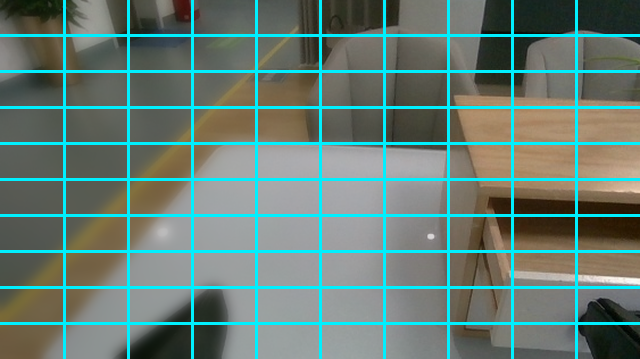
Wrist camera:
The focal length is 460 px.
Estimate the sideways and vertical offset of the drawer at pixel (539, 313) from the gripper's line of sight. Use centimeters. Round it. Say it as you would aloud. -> Thirteen centimetres to the right / seventeen centimetres down.
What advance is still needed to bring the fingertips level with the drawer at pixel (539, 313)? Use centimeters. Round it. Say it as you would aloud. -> Nineteen centimetres.
